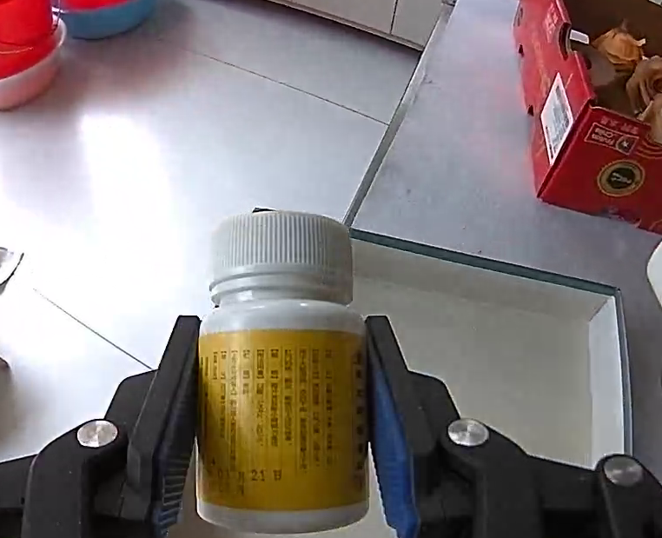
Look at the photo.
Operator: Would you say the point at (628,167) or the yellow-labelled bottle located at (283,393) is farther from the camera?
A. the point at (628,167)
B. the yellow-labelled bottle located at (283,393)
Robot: A
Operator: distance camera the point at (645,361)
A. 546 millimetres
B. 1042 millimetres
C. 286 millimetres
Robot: C
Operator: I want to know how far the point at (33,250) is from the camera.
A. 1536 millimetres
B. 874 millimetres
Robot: B
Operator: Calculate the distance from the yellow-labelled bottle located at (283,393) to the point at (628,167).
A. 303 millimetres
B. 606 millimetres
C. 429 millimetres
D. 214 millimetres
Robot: A
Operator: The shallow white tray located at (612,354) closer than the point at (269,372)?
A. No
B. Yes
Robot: A
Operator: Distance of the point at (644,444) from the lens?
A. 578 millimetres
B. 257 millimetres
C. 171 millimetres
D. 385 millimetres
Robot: B
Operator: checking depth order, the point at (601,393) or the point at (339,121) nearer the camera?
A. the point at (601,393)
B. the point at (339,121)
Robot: A
